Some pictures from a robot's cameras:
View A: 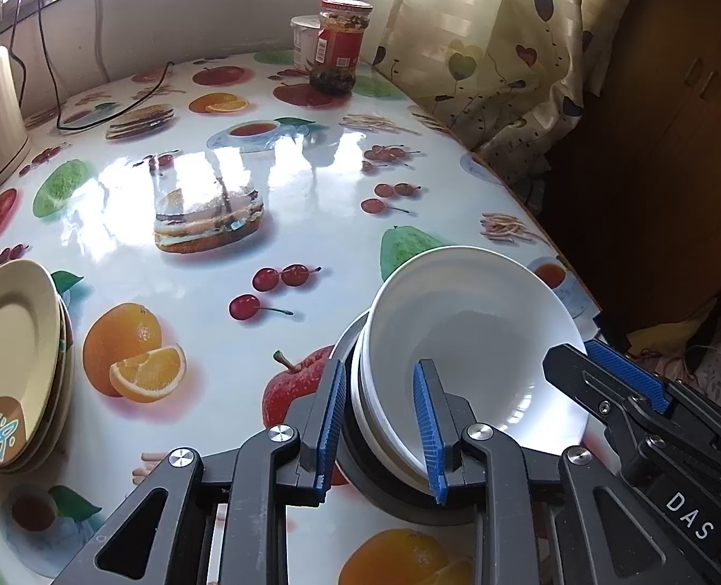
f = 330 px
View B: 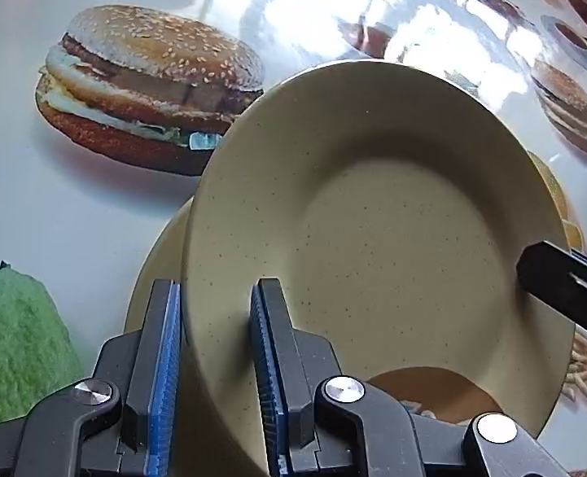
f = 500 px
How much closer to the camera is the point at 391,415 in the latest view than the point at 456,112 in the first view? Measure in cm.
43.5 cm
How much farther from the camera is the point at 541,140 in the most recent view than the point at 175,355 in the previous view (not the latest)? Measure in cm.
11.4 cm
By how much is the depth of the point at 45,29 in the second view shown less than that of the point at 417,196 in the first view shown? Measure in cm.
12.2 cm
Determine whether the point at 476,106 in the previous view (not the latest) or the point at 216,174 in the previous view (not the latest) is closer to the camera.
The point at 216,174 in the previous view (not the latest)
